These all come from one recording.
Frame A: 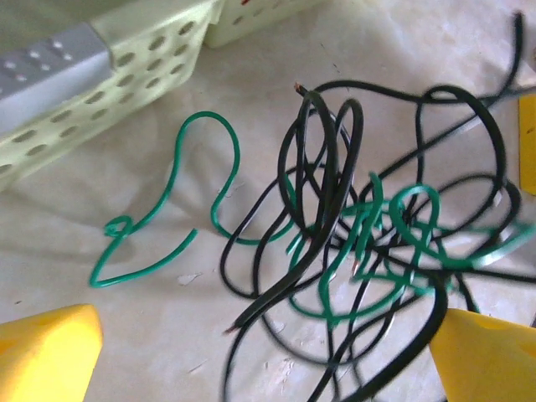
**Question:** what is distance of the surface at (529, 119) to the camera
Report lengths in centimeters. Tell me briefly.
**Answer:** Depth: 27.0 cm.

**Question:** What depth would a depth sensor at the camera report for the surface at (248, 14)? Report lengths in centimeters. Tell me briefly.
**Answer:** Roughly 18.0 cm.

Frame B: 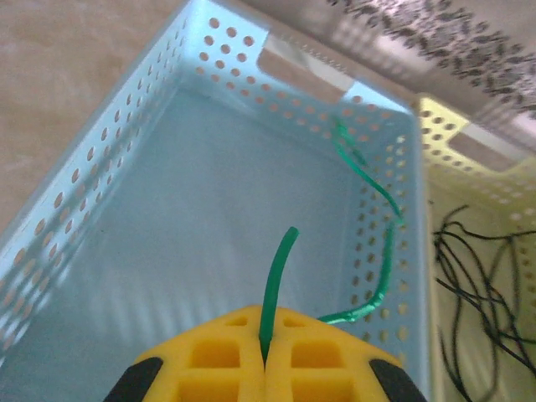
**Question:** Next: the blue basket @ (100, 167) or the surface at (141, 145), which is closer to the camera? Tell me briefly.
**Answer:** The blue basket @ (100, 167) sits closer.

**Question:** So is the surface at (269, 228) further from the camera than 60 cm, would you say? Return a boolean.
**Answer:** false

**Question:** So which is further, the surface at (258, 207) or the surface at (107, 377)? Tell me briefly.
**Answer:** It's the surface at (258, 207).

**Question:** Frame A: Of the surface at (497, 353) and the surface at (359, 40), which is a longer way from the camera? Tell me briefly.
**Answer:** The surface at (359, 40).

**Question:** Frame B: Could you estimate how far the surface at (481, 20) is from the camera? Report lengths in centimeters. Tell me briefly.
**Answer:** I'd say 39.9 cm.

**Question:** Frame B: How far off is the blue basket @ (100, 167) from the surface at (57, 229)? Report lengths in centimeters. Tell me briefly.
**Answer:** It's about 4.4 cm.

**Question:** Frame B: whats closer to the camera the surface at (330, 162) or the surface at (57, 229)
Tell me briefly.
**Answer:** The surface at (57, 229) is in front.

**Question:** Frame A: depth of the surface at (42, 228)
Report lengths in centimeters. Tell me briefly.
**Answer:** About 15.0 cm.

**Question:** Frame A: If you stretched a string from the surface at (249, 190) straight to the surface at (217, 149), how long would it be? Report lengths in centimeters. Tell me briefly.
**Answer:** Somewhere around 2.9 cm.

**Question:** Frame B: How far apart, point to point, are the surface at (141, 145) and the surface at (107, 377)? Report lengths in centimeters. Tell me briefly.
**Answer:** The distance is about 16.1 cm.

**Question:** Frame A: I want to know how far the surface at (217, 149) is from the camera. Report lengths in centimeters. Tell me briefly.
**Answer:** 18.5 cm.

